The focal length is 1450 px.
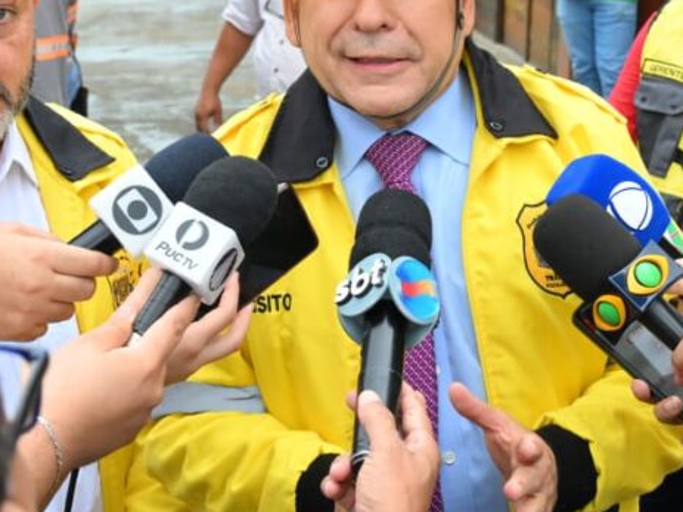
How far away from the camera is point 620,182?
213 cm

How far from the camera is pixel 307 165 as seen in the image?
2383mm

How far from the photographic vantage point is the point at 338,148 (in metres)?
2.46

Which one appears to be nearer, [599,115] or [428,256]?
[428,256]

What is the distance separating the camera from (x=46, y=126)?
8.41 feet

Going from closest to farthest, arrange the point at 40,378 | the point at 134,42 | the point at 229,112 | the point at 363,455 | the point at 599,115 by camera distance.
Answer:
the point at 40,378
the point at 363,455
the point at 599,115
the point at 229,112
the point at 134,42

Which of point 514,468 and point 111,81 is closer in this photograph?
point 514,468

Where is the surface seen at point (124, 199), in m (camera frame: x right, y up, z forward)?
(-0.30, 0.08, 2.03)

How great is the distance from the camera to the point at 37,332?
2110 millimetres

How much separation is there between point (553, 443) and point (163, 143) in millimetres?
7390

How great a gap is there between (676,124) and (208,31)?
9.60m

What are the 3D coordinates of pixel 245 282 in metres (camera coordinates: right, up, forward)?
(-0.14, -0.04, 2.20)

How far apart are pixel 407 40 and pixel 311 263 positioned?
15.8 inches

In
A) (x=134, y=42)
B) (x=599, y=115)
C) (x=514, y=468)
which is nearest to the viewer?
(x=514, y=468)

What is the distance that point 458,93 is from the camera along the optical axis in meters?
2.51

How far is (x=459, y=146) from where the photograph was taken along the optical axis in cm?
245

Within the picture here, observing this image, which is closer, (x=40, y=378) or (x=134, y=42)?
(x=40, y=378)

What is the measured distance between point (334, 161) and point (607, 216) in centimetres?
57

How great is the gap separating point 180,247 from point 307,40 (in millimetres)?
644

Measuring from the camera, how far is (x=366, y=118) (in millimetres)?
2469

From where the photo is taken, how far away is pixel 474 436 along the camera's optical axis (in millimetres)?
2307

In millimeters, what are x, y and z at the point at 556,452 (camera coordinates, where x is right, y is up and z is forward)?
(325, -296, 2185)

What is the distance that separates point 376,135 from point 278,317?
364 mm
